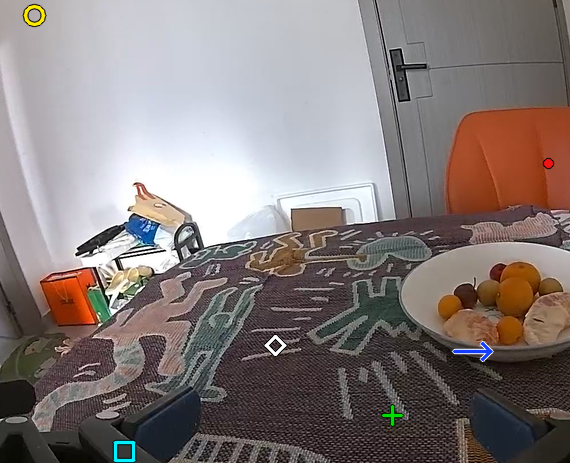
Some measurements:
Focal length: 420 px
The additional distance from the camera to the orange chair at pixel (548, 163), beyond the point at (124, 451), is 74.1 centimeters.
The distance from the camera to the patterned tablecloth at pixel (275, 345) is 42.0 centimeters.
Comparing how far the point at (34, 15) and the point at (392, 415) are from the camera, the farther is the point at (34, 15).
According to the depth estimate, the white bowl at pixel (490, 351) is 27.6 centimeters from the camera.
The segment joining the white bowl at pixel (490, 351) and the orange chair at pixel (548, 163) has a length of 73.2 centimeters.
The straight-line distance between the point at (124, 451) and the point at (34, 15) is 291.4 centimeters.
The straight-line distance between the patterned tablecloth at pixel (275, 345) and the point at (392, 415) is 16.3 centimeters.
